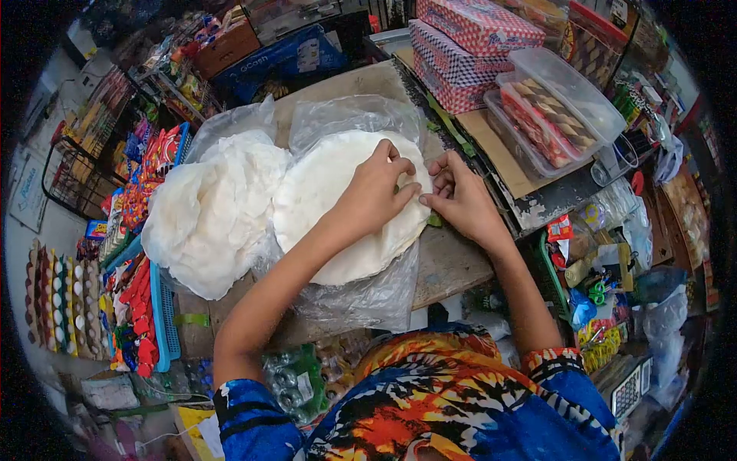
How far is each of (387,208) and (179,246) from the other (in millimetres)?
346

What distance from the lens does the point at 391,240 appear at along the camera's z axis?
0.958 ft

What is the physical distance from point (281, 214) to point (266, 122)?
0.718ft

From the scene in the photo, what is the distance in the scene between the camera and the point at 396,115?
1.151 ft

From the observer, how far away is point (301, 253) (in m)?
0.250

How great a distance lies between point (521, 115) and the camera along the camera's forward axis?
0.250m

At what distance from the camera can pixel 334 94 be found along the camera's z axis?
42.1 centimetres

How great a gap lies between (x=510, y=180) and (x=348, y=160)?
9.91 inches

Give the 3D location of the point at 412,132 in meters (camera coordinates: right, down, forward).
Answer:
(0.070, -0.158, 0.341)

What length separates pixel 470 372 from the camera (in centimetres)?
21.1

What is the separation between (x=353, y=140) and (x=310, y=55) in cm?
156.1

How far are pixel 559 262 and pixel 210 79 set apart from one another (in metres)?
2.072

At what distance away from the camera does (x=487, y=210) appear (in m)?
0.248

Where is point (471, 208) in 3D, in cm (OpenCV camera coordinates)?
(11.8, -2.9, 25.0)

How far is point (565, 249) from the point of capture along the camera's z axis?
0.469 meters

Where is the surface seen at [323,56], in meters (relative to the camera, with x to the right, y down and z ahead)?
(-0.336, -1.348, 1.403)

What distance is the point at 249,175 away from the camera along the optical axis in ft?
1.145

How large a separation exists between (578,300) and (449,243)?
428mm
